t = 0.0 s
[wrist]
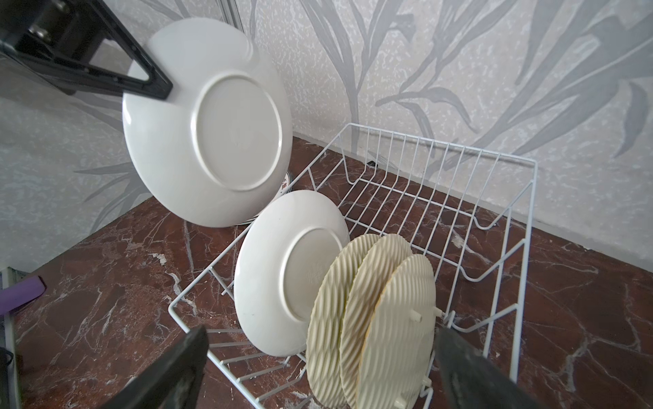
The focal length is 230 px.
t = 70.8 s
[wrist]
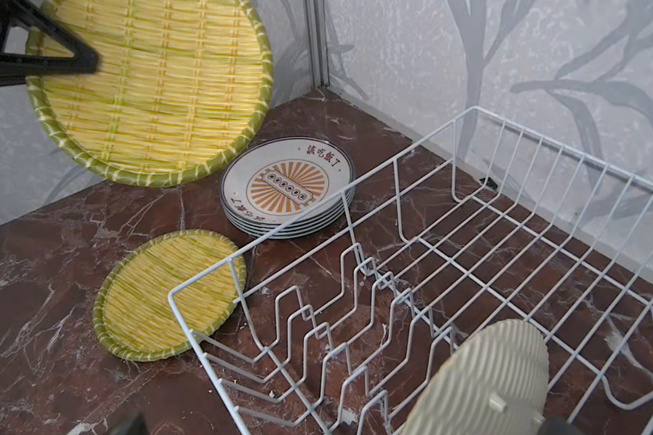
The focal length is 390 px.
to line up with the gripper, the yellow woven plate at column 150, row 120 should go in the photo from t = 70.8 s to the right.
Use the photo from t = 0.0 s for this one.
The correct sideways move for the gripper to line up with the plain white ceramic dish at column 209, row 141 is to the left.
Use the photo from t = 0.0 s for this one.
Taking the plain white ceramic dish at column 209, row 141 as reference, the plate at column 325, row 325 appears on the right side in the photo.
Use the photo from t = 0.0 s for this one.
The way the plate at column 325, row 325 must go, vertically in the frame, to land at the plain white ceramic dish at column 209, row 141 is up.
